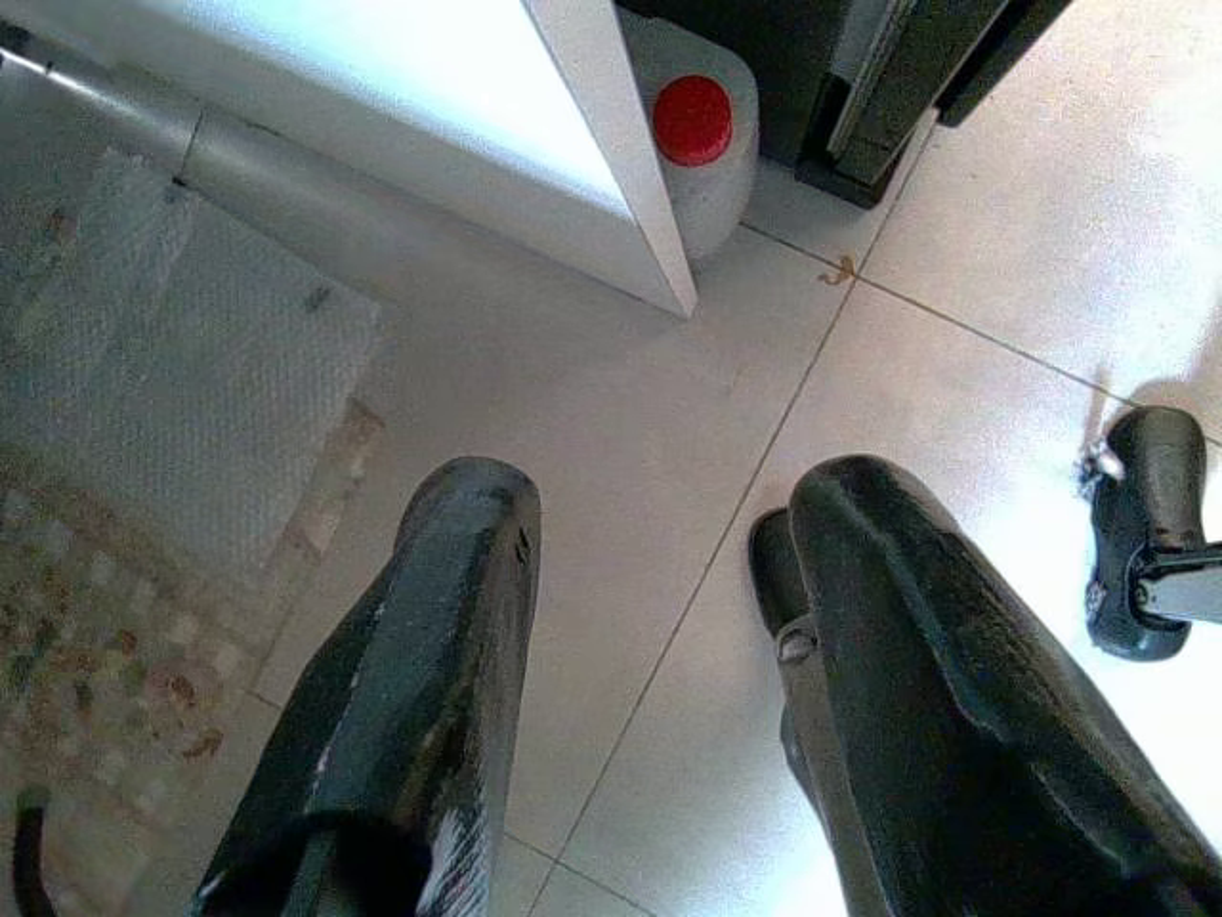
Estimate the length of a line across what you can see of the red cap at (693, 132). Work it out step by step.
Physical size ~ 4.3 cm
Opposite edges: (693, 75), (693, 165)
Apparent size = 165 - 75 = 90 px
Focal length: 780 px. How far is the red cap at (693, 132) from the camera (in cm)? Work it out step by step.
Depth = focal length * physical size / apparent size = 780 * 4.3 / 90 = 37.3 cm
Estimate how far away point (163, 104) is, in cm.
72.4
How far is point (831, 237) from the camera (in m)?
0.637
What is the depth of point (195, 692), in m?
0.748
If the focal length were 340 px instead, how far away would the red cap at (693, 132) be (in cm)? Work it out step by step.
Depth = focal length * physical size / apparent size = 340 * 4.3 / 90 = 16.2 cm
